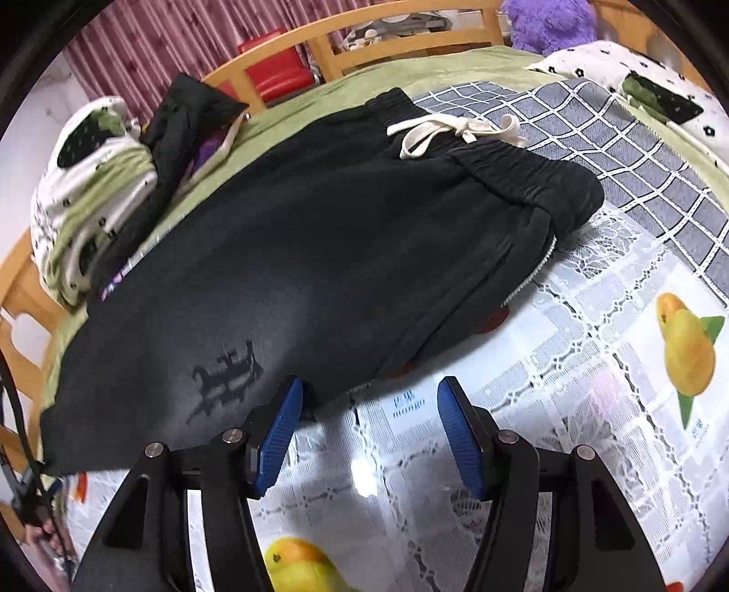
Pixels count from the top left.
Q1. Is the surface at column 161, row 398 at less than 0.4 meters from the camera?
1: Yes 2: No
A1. 1

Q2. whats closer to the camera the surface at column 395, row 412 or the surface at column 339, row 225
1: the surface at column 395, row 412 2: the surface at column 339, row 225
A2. 1

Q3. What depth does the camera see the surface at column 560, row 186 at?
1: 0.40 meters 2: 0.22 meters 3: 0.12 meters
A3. 3

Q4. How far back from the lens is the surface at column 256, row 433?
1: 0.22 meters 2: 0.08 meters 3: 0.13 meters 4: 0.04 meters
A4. 2

